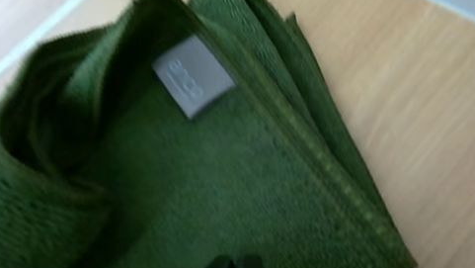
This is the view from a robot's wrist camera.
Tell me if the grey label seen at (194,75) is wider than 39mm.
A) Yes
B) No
B
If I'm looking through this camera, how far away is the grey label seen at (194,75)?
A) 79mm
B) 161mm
B
